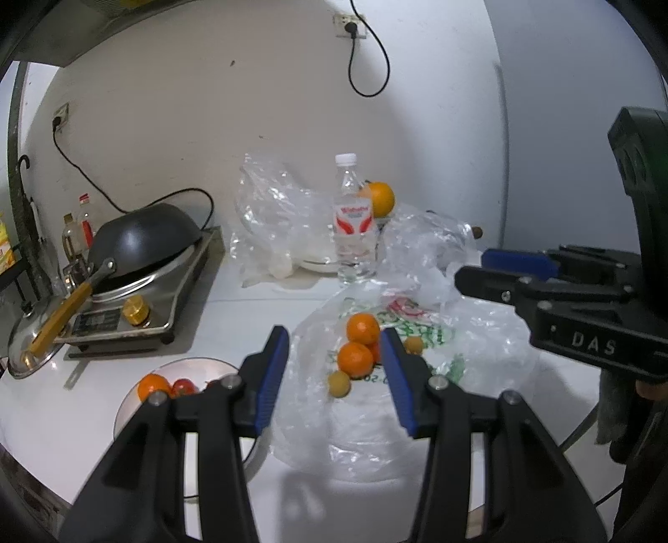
Q: Which way in the image, up or down, should the robot move the white plate at (200, 370) to put it at the plastic bag at (284, 229)?
A: up
Q: Is the orange at (355, 359) too wide to fit between gripper fingers opened all the way to 1.6 cm? (Y/N)
A: Y
Q: quick depth q: does the red tomato at (182, 387) need to go farther from the cam or closer to the cam to get to the plastic bag at (284, 229)?
A: farther
